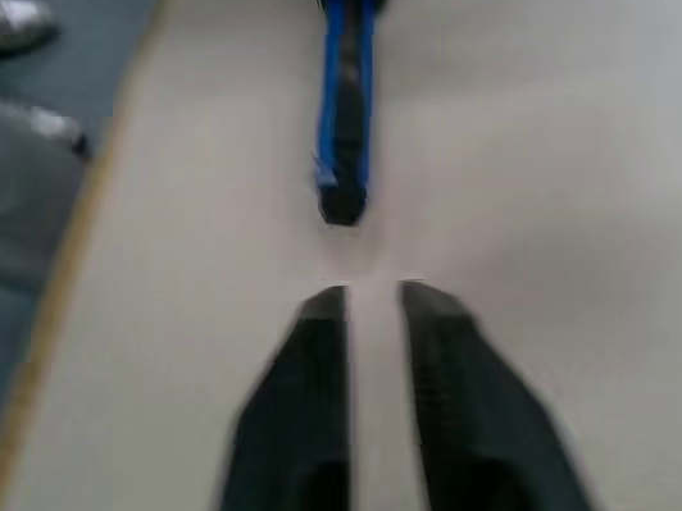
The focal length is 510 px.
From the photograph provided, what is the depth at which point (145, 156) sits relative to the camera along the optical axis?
141 mm

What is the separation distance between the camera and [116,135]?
0.14 meters

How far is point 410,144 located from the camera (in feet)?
0.49

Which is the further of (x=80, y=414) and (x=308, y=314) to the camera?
(x=80, y=414)

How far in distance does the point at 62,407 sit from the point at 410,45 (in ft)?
0.46

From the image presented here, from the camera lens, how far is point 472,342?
0.240 ft

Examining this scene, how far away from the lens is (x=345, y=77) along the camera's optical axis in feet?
0.47

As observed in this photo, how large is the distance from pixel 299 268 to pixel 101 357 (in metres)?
0.05

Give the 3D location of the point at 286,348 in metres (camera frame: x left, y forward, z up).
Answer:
(0.008, 0.076, -0.014)

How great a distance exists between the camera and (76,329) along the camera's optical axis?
0.410 ft

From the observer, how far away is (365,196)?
136 mm

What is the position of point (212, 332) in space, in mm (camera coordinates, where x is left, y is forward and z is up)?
(32, 127, -19)

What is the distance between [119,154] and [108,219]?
0.02 m

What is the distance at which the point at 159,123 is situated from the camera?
145mm

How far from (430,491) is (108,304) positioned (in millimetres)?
94

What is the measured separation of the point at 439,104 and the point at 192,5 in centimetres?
8.3

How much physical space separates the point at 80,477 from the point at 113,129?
0.09 meters

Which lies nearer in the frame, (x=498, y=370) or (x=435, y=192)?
(x=498, y=370)

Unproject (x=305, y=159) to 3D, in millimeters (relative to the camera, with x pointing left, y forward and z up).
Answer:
(10, 144, 27)

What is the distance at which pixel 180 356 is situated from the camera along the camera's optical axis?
0.12 m
